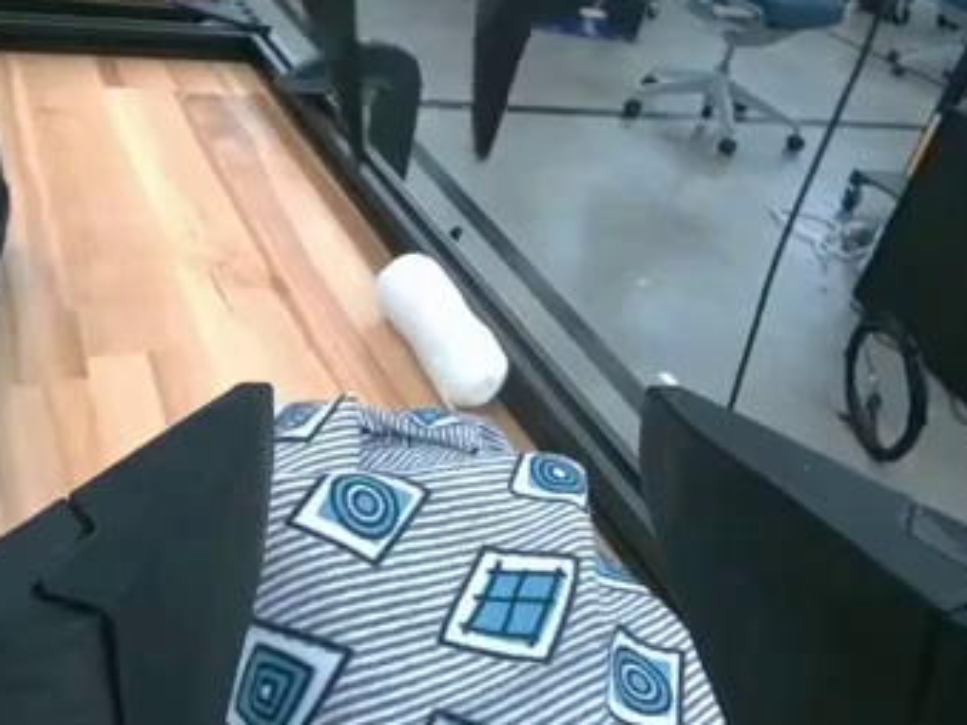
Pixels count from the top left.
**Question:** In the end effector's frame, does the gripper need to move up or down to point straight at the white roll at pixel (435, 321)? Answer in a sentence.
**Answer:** To aim directly at the white roll at pixel (435, 321), the end effector must shift, in its own frame, down.

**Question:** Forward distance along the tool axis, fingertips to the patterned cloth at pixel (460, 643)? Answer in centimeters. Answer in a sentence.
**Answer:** The patterned cloth at pixel (460, 643) lies ahead of the gripper tips, along the gripper axis, by 1.0 cm.

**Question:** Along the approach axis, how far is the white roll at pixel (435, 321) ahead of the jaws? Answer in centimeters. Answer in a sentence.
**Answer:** The along-axis distance from the fingertips to the white roll at pixel (435, 321) works out to 24.7 cm.

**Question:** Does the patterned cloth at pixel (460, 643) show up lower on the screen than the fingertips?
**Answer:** Yes.

